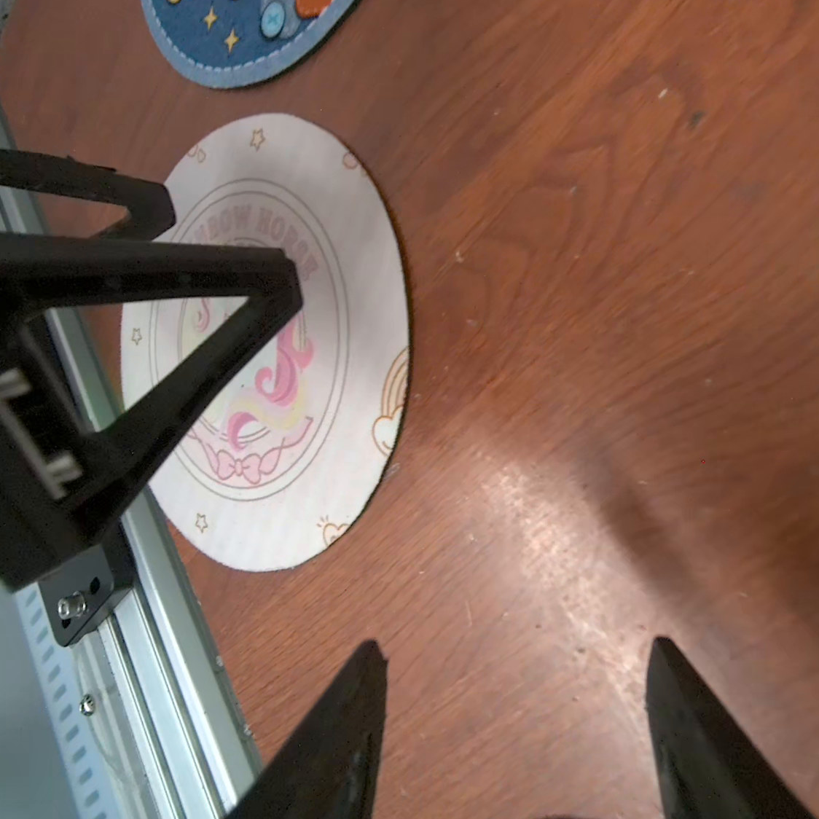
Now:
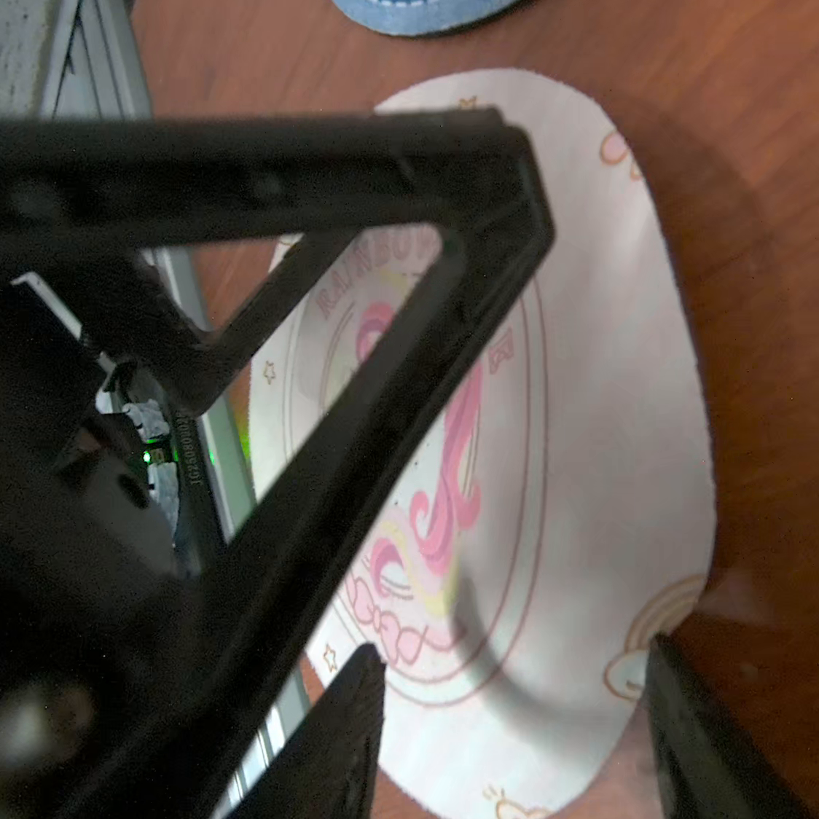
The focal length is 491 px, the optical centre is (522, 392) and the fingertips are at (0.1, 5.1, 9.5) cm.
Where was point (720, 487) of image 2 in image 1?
[408, 301]
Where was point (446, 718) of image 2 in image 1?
[295, 489]
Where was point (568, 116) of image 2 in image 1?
[319, 143]
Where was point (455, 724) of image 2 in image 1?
[300, 490]
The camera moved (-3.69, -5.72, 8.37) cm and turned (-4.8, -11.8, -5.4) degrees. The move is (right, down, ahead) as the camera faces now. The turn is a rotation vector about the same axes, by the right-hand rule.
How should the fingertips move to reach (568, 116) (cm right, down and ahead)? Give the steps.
Match in image 1: (319, 143)
Lens distortion: small
Without the rotation = (319, 143) rotated by (4.8, 11.8, 5.4) degrees = (448, 92)
Disparity in x = 448 - 568 = -120 px
Pixels from centre = 448 - 522 = -74 px
Depth = (focal length * move right - pixels from centre * move ahead) / disparity = (491 * (-3.69) - (-74) * 8.37) / (-120) = (-1811.79 - (-619.38)) / (-120) = -1192.41 / (-120) = 9.9 cm
Right of the camera ~ 0.9 cm
Down from the camera ~ -5.2 cm
Offset = (right, down, depth) - fingertips = (0.9, -5.2, 9.9) - (0.1, 5.1, 9.5) = (0.8, -10.3, 0.4) cm
Would the fingertips close on that exact spot? no
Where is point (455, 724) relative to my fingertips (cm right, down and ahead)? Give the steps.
Match in image 1: (300, 490)
Lens distortion: small
Without the rotation = (300, 490) rotated by (4.8, 11.8, 5.4) degrees = (409, 428)
Disparity in y = 428 - 724 = -296 px
Pixels from centre = 428 - 392 = 36 px
Depth = (focal length * move down - pixels from centre * move ahead) / disparity = (491 * (-5.72) - 36 * 8.37) / (-296) = (-2808.52 - 301.32) / (-296) = -3109.84 / (-296) = 10.5 cm
Right of the camera ~ -1.4 cm
Down from the camera ~ 6.6 cm
Offset = (right, down, depth) - fingertips = (-1.4, 6.6, 10.5) - (0.1, 5.1, 9.5) = (-1.5, 1.5, 1.0) cm
Would the fingertips close on that exact spot? no
